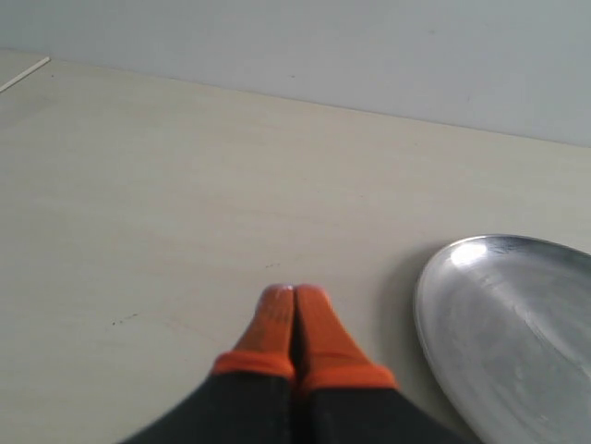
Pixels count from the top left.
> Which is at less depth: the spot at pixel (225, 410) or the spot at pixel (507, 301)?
the spot at pixel (225, 410)
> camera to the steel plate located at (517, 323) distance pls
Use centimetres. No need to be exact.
~37 cm
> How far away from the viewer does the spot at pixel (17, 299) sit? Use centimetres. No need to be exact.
~32 cm
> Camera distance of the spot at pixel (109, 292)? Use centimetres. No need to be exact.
~33 cm
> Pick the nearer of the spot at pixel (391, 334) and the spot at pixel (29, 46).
the spot at pixel (391, 334)
